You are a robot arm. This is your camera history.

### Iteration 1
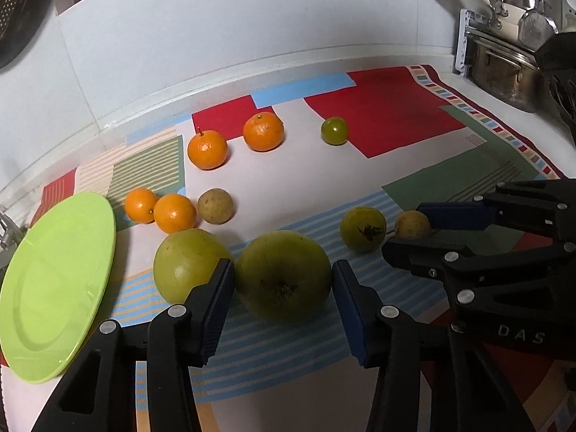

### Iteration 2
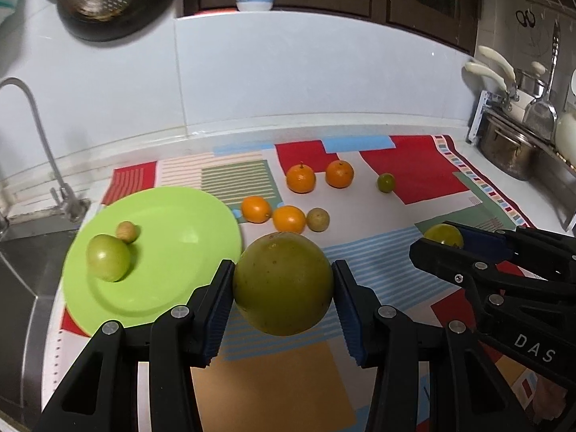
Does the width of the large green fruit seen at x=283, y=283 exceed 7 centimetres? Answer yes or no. No.

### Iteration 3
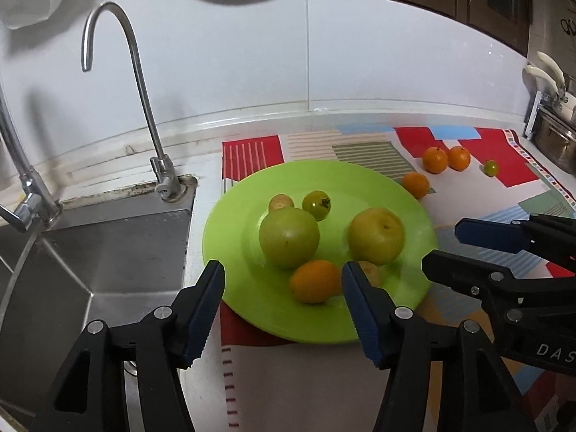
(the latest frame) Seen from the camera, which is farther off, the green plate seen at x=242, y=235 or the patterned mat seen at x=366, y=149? The patterned mat.
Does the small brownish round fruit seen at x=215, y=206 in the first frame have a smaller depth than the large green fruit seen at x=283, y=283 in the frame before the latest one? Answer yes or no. No.
